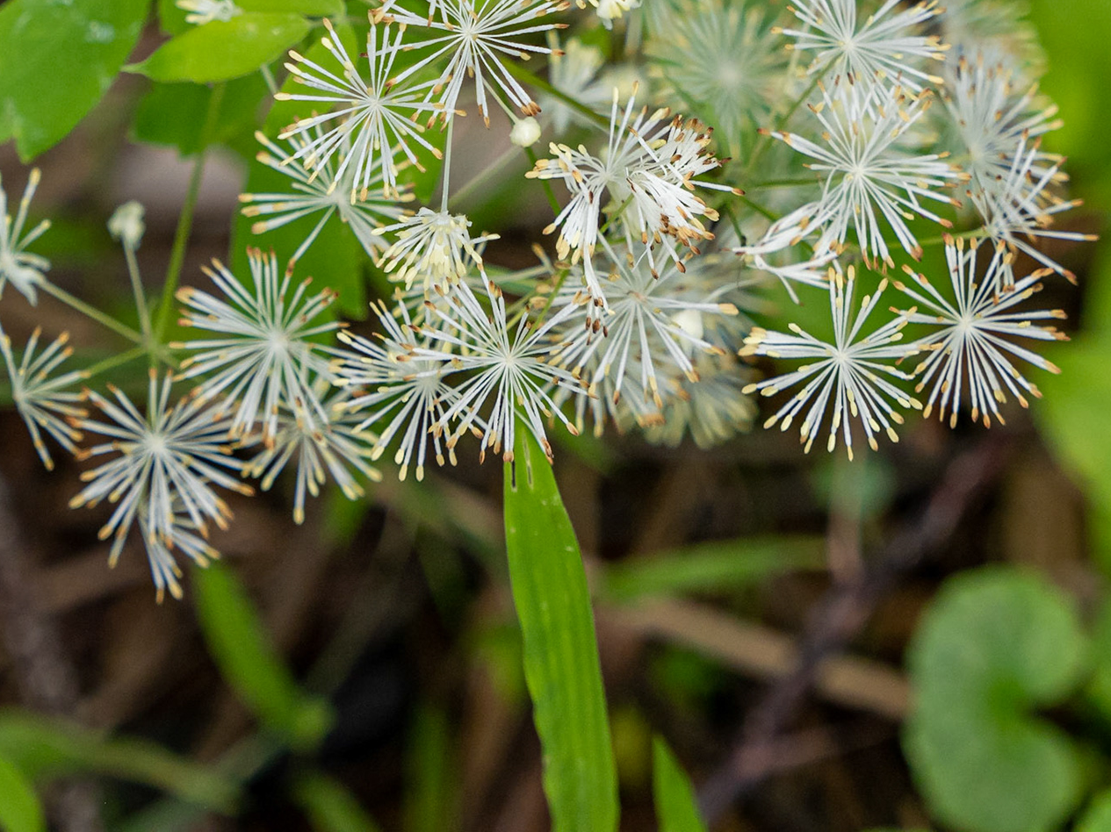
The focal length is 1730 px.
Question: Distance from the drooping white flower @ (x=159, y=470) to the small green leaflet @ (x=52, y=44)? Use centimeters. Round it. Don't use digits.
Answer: three centimetres

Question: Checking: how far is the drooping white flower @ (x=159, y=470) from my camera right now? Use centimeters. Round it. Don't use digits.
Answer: twelve centimetres

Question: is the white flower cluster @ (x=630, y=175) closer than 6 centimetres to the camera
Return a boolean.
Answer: false

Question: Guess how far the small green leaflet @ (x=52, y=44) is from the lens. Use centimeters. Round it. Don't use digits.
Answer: thirteen centimetres

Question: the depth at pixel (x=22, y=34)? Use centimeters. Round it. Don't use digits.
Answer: thirteen centimetres

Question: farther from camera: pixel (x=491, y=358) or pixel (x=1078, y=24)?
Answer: pixel (x=1078, y=24)

